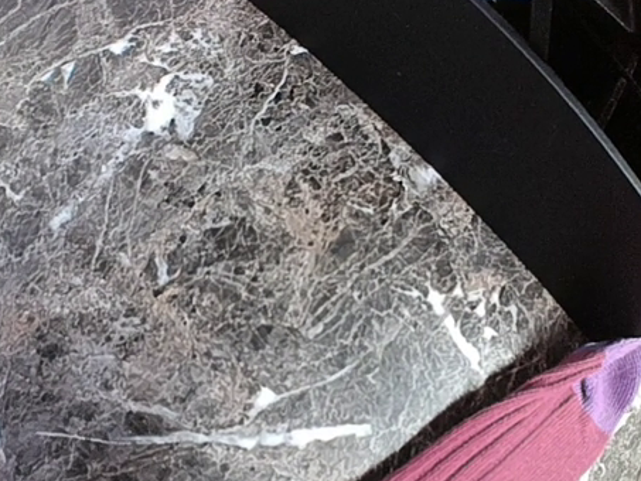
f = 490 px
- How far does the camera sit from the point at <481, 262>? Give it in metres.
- roughly 0.203 metres
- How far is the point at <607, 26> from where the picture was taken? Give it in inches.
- roughly 6.7 inches
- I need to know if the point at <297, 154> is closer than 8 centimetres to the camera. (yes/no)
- no
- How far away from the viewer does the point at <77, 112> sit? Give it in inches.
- roughly 6.4 inches
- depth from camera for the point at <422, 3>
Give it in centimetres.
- roughly 14.8 centimetres
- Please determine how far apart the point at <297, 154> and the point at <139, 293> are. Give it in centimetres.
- roughly 7.9 centimetres
